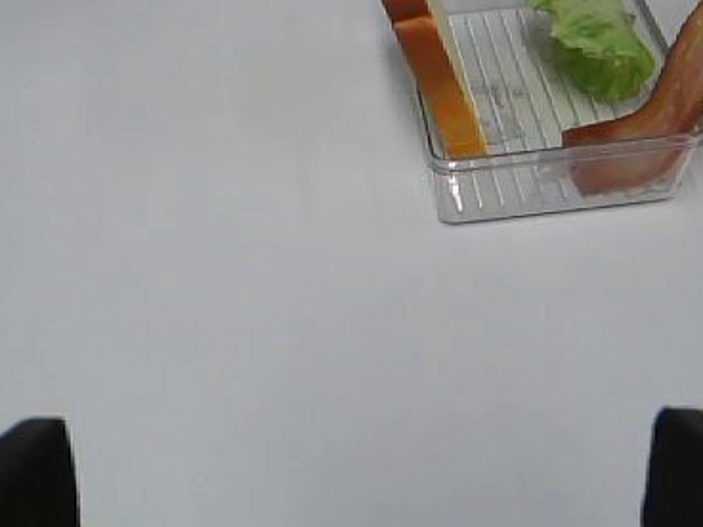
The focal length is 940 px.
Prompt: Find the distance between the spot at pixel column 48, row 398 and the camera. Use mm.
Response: 423 mm

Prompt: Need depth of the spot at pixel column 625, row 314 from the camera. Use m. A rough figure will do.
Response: 0.44 m

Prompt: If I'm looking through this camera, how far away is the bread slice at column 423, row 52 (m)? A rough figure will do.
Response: 0.44 m

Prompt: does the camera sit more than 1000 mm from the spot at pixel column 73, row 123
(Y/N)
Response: N

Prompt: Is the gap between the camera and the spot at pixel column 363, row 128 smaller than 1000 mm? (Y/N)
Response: Y

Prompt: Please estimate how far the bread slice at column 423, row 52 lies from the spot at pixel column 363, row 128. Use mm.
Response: 93 mm

